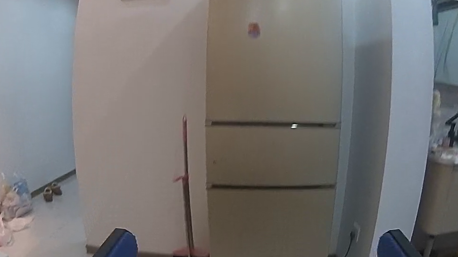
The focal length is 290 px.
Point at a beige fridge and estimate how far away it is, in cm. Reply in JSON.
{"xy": [275, 4], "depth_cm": 99.1}
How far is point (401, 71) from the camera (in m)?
1.120
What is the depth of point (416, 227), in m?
1.575
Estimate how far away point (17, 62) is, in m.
2.018
